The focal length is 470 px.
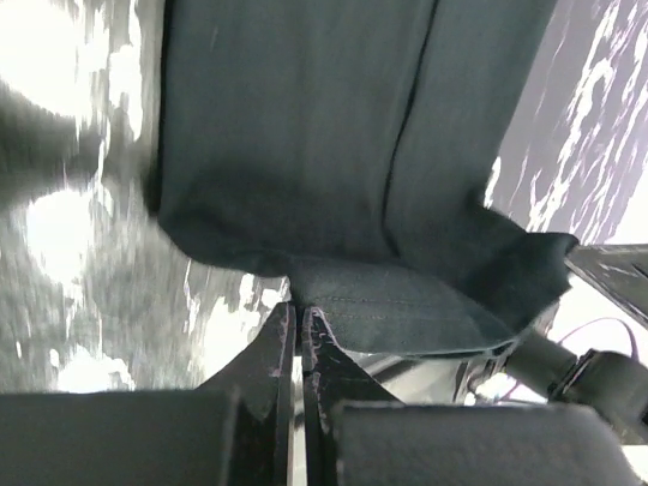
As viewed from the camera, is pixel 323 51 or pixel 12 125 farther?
pixel 323 51

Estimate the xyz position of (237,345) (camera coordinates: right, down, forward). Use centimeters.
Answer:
(-4.9, 5.7, 25.9)

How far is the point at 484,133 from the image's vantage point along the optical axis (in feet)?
1.09

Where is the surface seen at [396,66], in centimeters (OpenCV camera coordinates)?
(3.8, -9.3, 24.9)

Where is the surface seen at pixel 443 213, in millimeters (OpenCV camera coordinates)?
(85, -21, 338)

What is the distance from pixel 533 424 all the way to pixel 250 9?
0.627 feet

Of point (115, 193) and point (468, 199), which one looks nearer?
point (115, 193)

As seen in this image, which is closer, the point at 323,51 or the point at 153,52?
the point at 153,52

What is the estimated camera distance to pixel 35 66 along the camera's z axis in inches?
5.77

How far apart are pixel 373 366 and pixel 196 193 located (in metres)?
0.22

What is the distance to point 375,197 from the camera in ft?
0.95

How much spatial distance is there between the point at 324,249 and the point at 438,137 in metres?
0.11

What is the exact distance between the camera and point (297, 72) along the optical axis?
212 mm

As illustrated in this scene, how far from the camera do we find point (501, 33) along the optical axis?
0.30 m

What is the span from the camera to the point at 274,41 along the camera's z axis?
0.650 ft

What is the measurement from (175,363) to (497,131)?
26.8 centimetres

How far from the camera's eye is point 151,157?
18.4 cm

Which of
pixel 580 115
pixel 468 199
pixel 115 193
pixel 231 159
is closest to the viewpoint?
pixel 115 193

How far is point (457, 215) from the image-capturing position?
0.35m

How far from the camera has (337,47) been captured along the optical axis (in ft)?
0.72

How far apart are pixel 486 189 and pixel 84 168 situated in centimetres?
28.8

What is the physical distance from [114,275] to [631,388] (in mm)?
469

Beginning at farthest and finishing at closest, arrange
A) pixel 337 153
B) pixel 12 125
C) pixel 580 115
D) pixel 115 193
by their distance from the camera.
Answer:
1. pixel 580 115
2. pixel 337 153
3. pixel 115 193
4. pixel 12 125
